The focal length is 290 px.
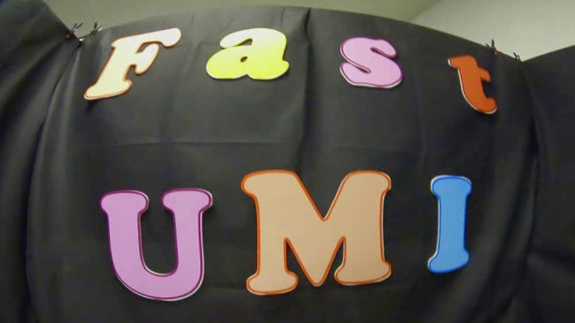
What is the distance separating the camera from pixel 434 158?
2.350 feet

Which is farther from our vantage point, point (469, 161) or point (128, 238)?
point (469, 161)

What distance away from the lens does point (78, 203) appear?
2.057 feet

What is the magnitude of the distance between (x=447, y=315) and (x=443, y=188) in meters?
0.42

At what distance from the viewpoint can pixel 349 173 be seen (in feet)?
2.20

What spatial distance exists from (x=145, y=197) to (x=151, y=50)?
0.54 m

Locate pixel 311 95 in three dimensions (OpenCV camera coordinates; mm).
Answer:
(61, -210, 761)

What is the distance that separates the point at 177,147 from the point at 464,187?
786 millimetres

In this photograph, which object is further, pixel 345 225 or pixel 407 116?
pixel 407 116

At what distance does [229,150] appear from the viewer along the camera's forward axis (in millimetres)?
695

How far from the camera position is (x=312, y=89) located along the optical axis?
76.6cm

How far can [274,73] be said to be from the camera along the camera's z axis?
79.4cm

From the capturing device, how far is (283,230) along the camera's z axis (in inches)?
24.60

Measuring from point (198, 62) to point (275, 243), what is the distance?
0.63 m

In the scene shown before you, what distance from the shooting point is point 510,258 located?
2.137 ft

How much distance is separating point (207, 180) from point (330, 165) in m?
0.30

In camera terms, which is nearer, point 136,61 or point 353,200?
point 353,200

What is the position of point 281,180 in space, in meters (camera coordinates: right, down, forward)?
(-0.015, 0.051, 0.657)

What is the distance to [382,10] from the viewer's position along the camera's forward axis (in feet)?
5.93

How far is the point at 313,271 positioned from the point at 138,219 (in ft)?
1.50

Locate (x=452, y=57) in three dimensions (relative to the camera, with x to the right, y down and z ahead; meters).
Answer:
(0.588, -0.489, 0.879)
